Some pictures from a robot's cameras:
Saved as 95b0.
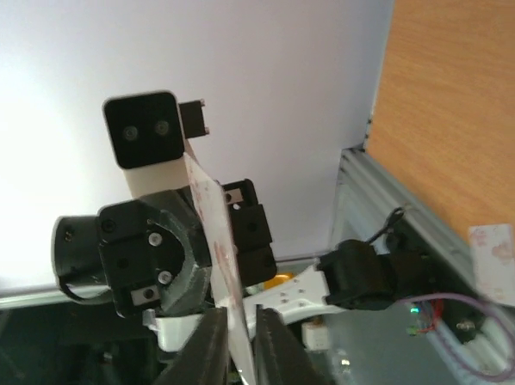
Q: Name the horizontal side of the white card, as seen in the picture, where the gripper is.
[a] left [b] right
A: a
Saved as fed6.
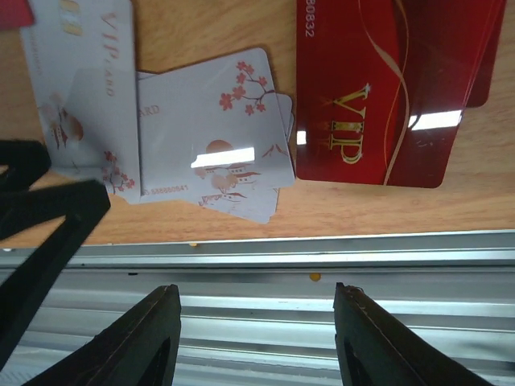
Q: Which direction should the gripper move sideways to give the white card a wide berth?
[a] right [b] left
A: a
